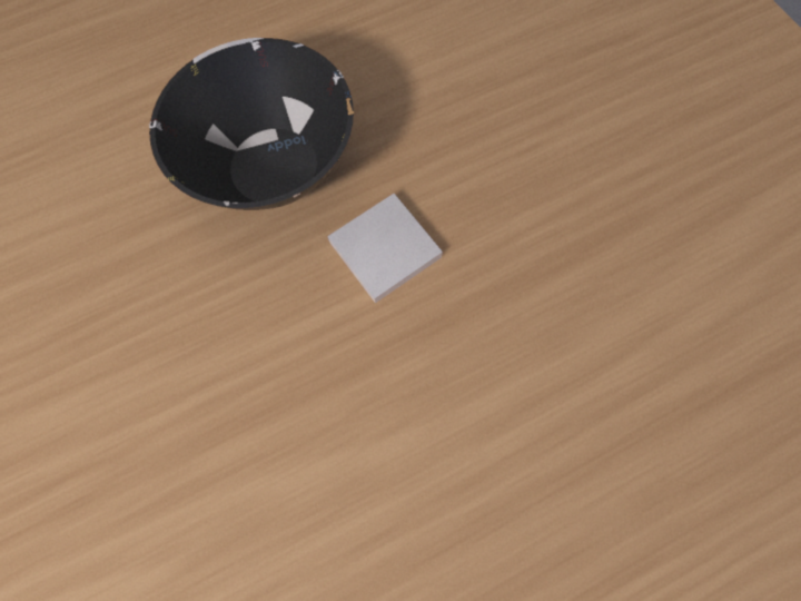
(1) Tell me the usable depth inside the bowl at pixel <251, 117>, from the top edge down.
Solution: about 0.044 m
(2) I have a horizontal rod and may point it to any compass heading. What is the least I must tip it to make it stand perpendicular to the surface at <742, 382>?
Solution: about 90 degrees
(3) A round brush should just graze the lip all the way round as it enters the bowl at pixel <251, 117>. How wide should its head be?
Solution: about 0.104 m
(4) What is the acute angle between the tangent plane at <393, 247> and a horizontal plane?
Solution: about 0 degrees
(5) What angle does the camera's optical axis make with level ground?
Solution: about 71 degrees
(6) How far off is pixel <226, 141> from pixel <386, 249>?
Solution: about 0.122 m
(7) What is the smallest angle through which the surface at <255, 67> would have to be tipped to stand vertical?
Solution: about 28 degrees
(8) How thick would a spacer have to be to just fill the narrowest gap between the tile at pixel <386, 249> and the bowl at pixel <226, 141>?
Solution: about 0.026 m
